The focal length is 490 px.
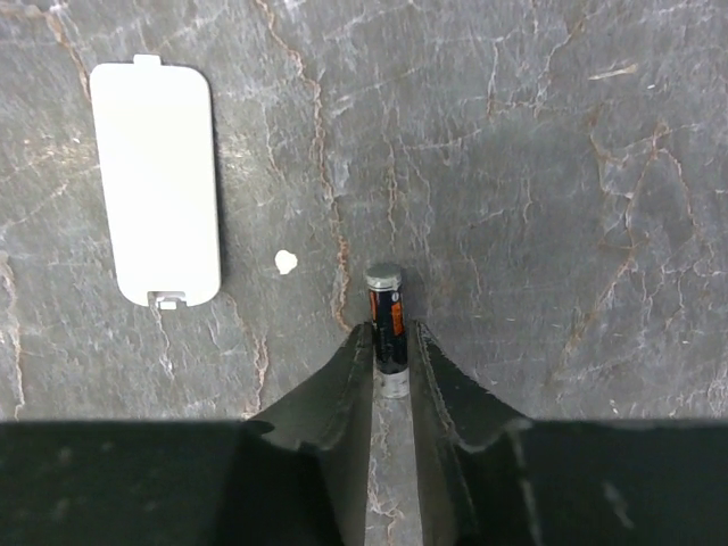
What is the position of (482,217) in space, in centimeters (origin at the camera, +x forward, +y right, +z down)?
(13.9, 3.4, -1.6)

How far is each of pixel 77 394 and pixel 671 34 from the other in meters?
0.20

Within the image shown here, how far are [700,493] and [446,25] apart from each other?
4.59 inches

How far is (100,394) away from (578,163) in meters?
0.16

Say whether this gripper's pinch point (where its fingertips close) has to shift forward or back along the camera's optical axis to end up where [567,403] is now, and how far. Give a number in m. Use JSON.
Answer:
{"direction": "forward", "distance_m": 0.020}

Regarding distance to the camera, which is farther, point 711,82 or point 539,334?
point 539,334

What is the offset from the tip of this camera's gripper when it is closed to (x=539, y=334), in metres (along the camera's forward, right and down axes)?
(0.008, 0.049, 0.003)

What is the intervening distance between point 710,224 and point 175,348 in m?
0.17

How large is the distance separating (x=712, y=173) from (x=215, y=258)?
5.67 inches

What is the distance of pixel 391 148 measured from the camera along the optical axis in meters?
0.13

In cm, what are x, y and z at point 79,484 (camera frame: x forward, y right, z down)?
(3.2, -1.8, 1.3)

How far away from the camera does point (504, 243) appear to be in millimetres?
143

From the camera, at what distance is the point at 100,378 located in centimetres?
15.6

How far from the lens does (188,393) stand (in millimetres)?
160

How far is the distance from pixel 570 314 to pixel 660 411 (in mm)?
59

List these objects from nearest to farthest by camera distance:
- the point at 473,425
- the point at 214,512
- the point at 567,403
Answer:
the point at 214,512, the point at 473,425, the point at 567,403

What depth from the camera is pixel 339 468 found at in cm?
6.2

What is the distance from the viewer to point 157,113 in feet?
0.40

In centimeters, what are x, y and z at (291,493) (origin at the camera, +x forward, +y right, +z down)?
(5.0, -0.7, 2.2)

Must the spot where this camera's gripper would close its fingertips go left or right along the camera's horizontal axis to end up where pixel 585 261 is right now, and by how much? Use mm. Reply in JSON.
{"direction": "right", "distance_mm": 59}

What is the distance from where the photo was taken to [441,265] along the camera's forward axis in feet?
0.48

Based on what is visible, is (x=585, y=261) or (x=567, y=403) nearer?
(x=585, y=261)

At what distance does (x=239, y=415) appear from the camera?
6.48 inches

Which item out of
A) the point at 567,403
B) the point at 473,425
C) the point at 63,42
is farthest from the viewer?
the point at 567,403

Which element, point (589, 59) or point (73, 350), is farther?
point (73, 350)

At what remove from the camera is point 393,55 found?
0.12 metres

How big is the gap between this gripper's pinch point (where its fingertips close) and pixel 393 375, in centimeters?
1.5
